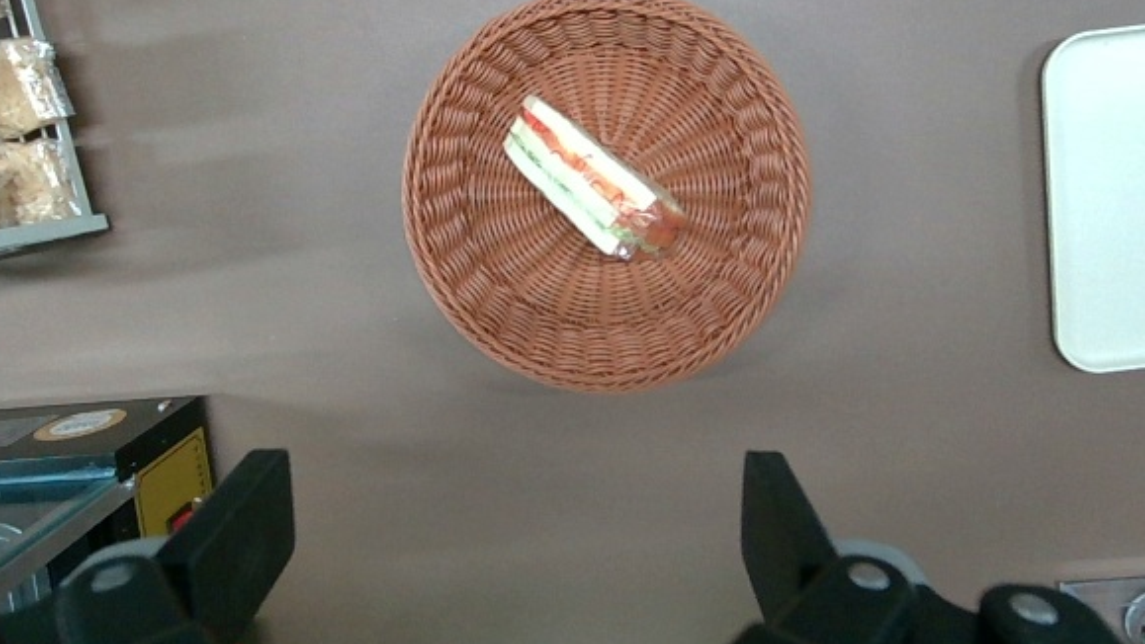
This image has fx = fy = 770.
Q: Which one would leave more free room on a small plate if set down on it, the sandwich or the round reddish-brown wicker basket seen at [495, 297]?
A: The sandwich
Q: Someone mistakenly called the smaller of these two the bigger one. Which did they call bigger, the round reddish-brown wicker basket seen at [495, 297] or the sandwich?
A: The sandwich
